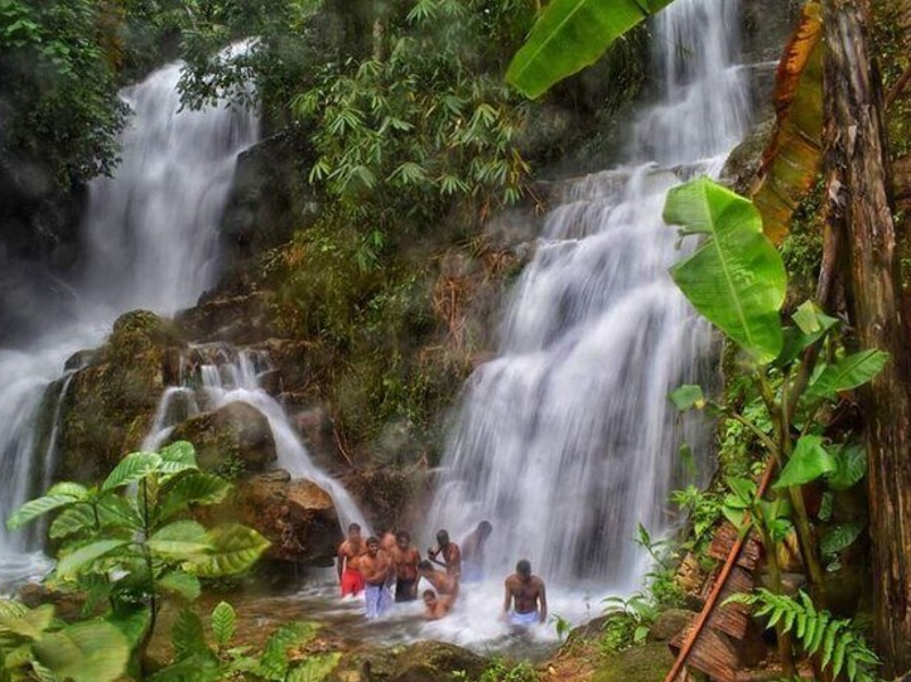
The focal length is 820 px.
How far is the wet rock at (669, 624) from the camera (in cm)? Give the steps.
Opposite edges: (684, 609), (653, 641)
True size ≈ 20.9 cm
Size in the image = √((684 − 653)² + (641 − 609)²) = 45 px
Depth = focal length × true size ÷ size in the image = 820 × 20.9 ÷ 45 = 380.8 cm
